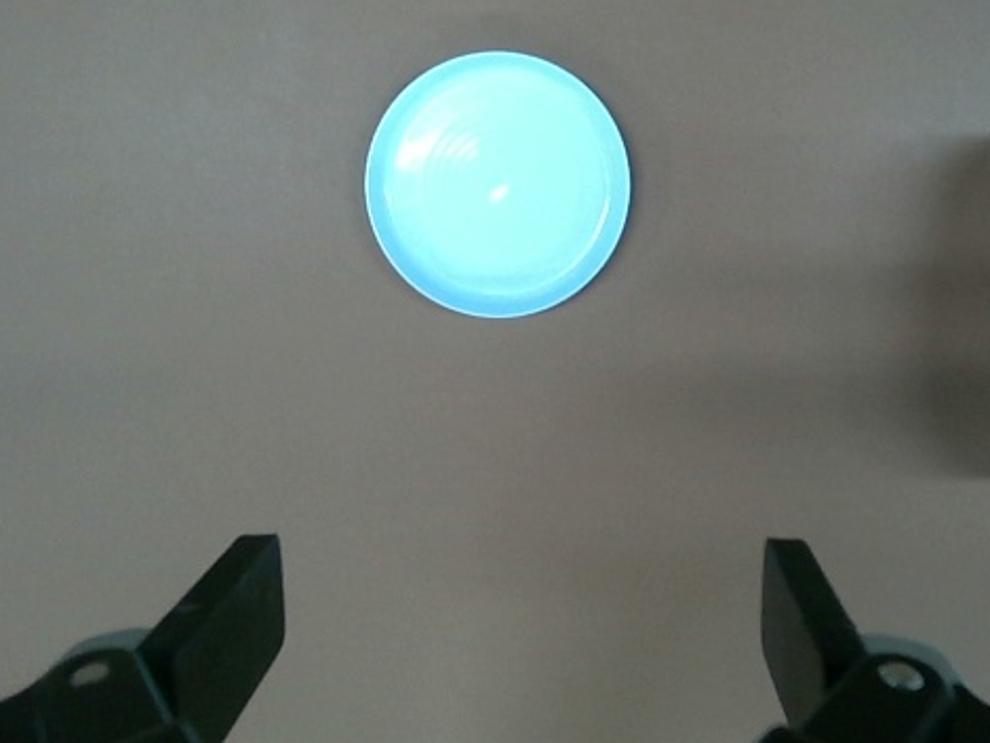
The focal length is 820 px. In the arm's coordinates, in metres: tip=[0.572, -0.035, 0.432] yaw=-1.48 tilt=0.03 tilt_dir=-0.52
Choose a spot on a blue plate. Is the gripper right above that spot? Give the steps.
Blue plate: at (498, 184)
Where the gripper would land: (551, 322)
Gap right in the picture ~ -0.036 m
Gap up in the picture ~ 0.101 m
Picture right, in the arm's axes = (cos(yaw), sin(yaw)) = (cos(-1.48), sin(-1.48)) = (0.091, -0.996)
Picture up, in the arm's axes = (-sin(yaw), cos(yaw)) = (0.996, 0.091)
Move = gap right * picture right + gap up * picture up = -0.036 * (0.091, -0.996) + 0.101 * (0.996, 0.091) = (0.097, 0.045) m
Goal = tip + move = (0.572, -0.035) + (0.097, 0.045) = (0.669, 0.010) m
Distance to move = sqrt(0.097**2 + 0.045**2) = 0.107 m
Lined up (within 0.02 m)? 0.107 >= 0.02, so no
